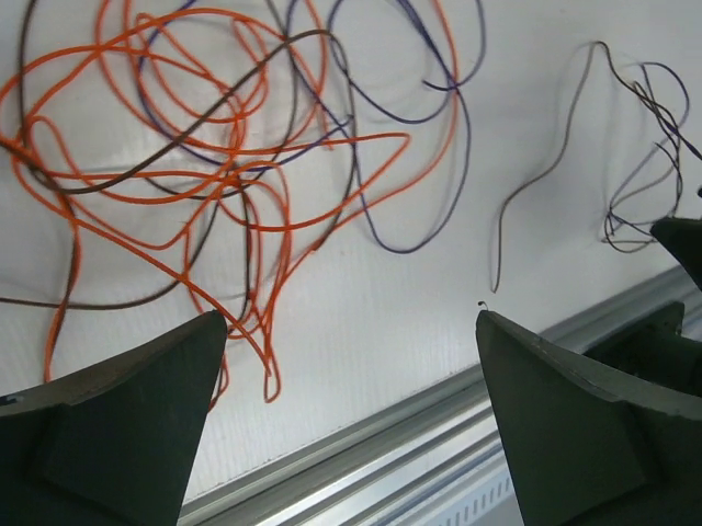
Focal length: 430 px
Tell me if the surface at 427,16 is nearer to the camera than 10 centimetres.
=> No.
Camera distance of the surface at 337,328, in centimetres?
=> 26.7 centimetres.
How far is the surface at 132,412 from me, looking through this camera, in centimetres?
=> 8.8 centimetres.
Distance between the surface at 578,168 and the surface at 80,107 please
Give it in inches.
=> 14.2 inches.
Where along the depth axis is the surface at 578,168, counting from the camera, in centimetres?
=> 36.5 centimetres.
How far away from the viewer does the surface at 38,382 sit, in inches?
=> 7.4 inches.
